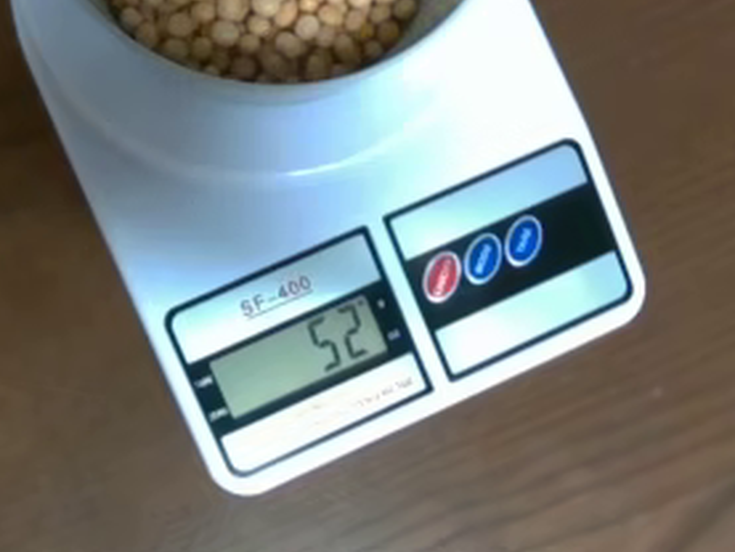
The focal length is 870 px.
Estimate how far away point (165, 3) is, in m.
0.231
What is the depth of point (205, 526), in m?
0.274
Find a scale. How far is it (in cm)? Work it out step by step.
Position in the image: (409, 303)
Edges: (88, 199), (550, 50)
Apparent size = sqrt((550 - 88)^2 + (199 - 50)^2) = 485 px
True size: about 15.1 cm
Distance = focal length * true size / apparent size = 870 * 15.1 / 485 = 27.1 cm
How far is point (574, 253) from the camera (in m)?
0.271
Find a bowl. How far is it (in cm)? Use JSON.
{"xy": [274, 65], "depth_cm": 23.0}
